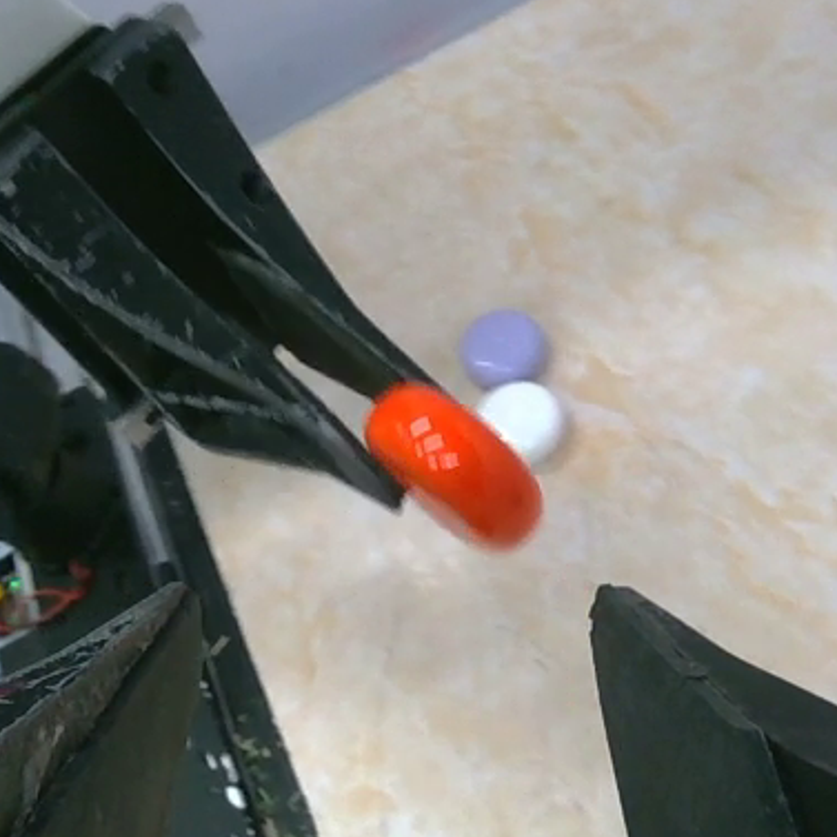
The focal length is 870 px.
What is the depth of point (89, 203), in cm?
19.8
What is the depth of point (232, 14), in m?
0.646
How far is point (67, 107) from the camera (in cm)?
19.7
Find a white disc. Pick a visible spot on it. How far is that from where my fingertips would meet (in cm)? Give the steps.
Where the fingertips would meet: pixel (402, 600), depth ≈ 14.9 cm
White disc: pixel (525, 414), depth ≈ 47.3 cm
Ahead = object depth − fingertip depth = 47.3 − 14.9 = 32.4 cm
Right of the fingertips ≈ 5.9 cm
Down from the fingertips ≈ -5.7 cm
Straight-line distance = √(ahead² + right² + down²) = √(32.4² + 5.9² + (-5.7)²) = 33.4 cm
